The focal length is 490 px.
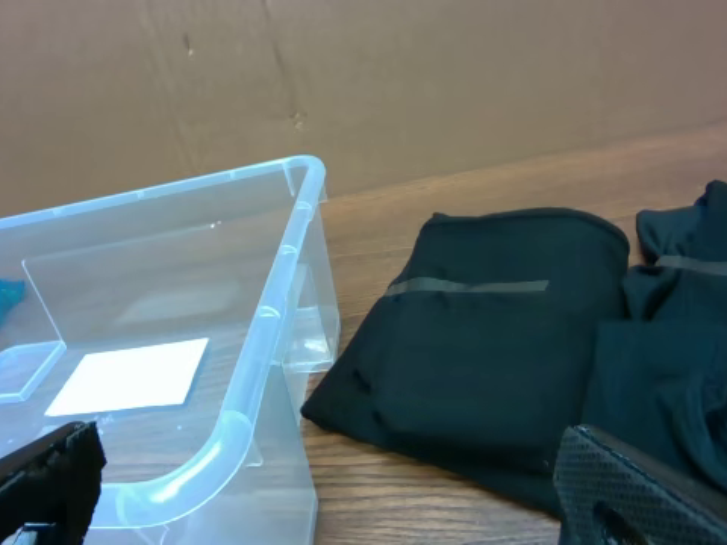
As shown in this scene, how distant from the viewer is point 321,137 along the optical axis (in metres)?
0.598

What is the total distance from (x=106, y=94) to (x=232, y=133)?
0.158 meters

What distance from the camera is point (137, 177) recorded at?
2.054 feet

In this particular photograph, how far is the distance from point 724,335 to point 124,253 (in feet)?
1.365

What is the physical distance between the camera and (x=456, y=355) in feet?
0.970

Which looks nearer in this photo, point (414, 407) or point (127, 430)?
point (414, 407)

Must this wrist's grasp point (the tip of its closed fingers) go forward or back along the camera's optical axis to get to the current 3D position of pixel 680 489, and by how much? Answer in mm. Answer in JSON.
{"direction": "back", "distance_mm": 27}

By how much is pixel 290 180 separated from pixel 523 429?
0.228 metres

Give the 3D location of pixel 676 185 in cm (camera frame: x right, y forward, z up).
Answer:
(29.3, 48.0, 8.2)

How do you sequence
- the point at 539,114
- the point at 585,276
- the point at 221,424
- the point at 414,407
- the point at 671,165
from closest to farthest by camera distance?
the point at 221,424 < the point at 414,407 < the point at 585,276 < the point at 671,165 < the point at 539,114

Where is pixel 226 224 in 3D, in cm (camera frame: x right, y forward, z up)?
(-11.0, 38.5, 3.8)

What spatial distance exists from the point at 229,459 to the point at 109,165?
23.14 inches

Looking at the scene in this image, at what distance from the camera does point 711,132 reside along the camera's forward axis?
0.558 meters

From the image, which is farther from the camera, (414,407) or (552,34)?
(552,34)

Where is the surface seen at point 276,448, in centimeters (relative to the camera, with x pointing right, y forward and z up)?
(-3.9, 21.8, -7.9)

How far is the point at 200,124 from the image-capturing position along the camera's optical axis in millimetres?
590

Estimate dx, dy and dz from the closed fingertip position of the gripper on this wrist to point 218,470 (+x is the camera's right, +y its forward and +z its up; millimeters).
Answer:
(-36, 49, -25)

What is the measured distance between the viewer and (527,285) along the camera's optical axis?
326mm

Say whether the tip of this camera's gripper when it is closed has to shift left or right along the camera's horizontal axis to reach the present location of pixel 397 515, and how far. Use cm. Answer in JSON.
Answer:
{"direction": "right", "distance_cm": 2.5}

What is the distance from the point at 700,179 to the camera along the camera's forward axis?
1.578 feet

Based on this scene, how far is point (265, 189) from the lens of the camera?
0.369 m

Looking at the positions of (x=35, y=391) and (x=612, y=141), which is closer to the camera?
(x=35, y=391)

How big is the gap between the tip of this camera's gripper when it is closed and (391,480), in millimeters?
205

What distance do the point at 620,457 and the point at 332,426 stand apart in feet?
0.822

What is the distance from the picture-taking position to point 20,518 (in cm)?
6.9

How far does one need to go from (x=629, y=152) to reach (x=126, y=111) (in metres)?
0.587

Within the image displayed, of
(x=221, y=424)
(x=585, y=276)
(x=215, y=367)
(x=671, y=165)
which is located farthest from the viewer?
(x=671, y=165)
